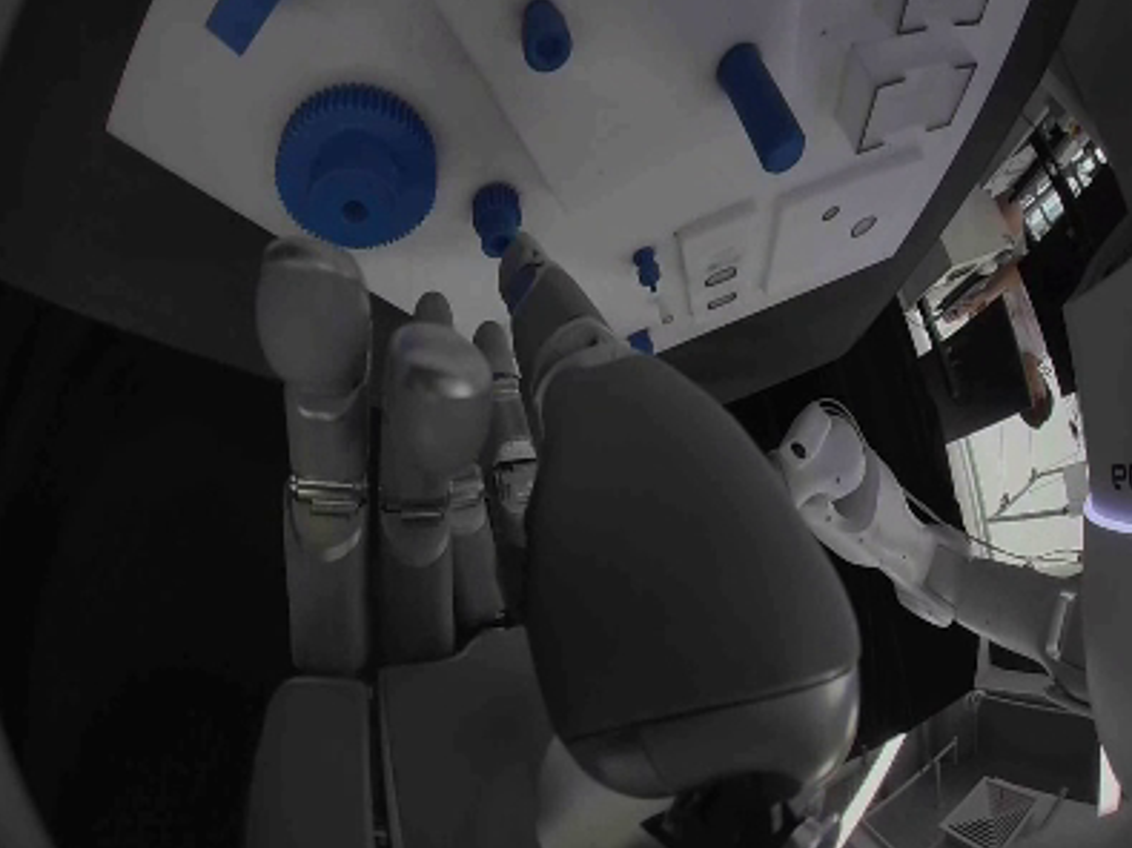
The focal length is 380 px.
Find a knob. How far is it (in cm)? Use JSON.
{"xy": [356, 170], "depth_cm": 10.5}
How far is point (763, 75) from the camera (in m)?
0.101
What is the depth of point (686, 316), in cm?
32.0
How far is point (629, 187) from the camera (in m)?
0.176
